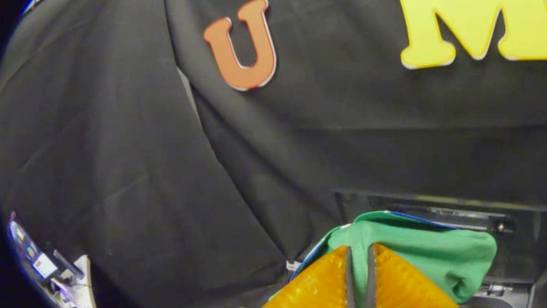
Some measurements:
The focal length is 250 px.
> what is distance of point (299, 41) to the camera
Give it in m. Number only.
0.590
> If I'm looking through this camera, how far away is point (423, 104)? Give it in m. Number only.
0.476
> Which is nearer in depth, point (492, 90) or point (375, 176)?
point (492, 90)
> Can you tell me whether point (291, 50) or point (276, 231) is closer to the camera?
point (291, 50)
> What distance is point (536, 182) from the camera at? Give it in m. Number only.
0.369
